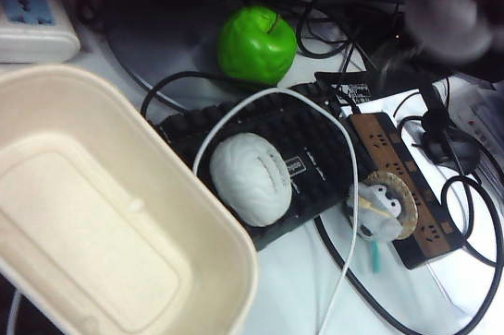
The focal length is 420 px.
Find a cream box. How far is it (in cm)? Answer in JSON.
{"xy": [112, 219], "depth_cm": 26.7}
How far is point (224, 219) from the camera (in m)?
0.266
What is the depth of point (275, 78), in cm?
42.6
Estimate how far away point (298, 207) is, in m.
0.382
